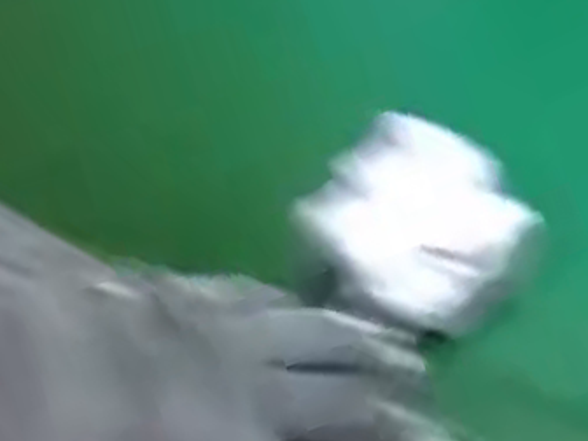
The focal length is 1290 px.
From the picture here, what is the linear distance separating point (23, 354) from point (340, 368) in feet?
0.311

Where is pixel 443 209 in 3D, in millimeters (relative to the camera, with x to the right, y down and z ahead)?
(60, -4, 516)

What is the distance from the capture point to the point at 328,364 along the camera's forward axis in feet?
1.189

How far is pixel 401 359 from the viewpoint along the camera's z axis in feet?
1.729

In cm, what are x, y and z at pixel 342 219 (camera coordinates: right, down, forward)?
(2.0, 0.0, 51.8)

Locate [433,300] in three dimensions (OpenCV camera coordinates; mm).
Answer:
(57, 32, 520)

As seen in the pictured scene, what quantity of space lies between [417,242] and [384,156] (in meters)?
0.040

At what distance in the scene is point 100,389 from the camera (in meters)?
0.313

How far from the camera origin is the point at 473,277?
0.519 metres

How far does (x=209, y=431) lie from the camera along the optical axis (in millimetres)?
327

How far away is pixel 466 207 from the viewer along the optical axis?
518mm

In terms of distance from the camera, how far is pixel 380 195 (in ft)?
1.709

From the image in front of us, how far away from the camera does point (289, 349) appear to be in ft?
1.194

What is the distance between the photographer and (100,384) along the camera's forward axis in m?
0.314
